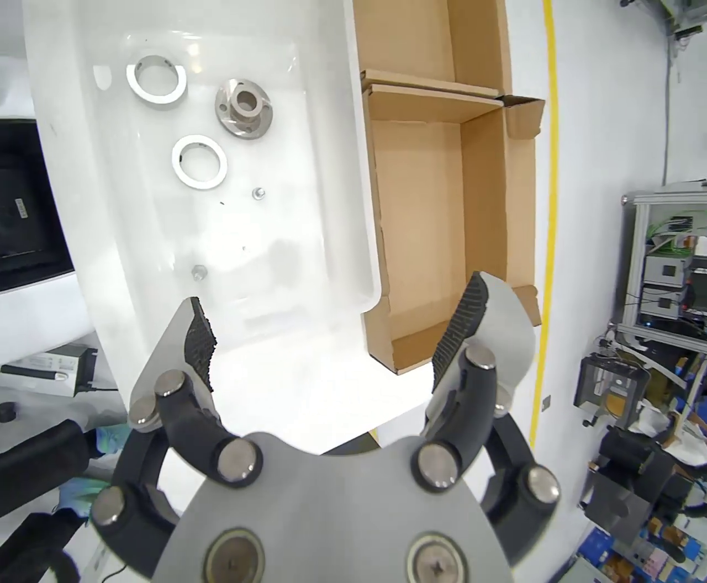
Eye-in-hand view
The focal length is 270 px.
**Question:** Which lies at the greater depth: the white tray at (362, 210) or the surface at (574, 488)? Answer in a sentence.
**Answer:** Of the white tray at (362, 210) and the surface at (574, 488), the one sitting further away is the surface at (574, 488).

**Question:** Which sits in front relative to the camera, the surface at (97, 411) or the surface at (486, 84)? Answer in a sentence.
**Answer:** Checking the surface at (97, 411) against the surface at (486, 84), the one with less depth is the surface at (486, 84).

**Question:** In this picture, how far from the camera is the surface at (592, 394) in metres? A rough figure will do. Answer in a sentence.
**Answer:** From the viewpoint of this photo, the surface at (592, 394) is 2.27 m away.

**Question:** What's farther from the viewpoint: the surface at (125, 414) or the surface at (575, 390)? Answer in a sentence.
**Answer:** Of the surface at (125, 414) and the surface at (575, 390), the one sitting further away is the surface at (575, 390).

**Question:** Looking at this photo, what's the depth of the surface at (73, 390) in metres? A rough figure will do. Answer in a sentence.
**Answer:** The camera sees the surface at (73, 390) at a depth of 0.74 m.

